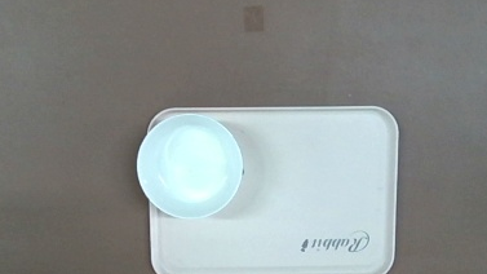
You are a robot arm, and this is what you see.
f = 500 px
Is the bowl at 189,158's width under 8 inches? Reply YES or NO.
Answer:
YES
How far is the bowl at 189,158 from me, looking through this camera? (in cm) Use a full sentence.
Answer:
In camera coordinates, the bowl at 189,158 has a depth of 60.2 centimeters.
